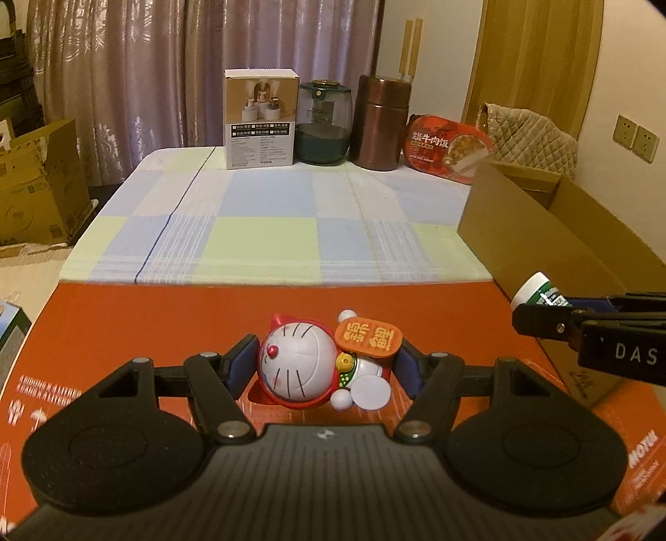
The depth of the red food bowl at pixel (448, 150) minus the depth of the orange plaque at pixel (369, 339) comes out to 47 cm.
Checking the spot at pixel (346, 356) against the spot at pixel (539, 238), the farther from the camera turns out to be the spot at pixel (539, 238).
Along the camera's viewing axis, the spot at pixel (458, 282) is 37 cm out.
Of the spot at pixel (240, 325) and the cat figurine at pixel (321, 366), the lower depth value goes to the cat figurine at pixel (321, 366).
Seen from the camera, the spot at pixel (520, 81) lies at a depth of 60 cm.
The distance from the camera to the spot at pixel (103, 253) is 34 cm.
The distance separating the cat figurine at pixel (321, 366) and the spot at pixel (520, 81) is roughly 88 cm.
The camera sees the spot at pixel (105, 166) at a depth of 132 cm.
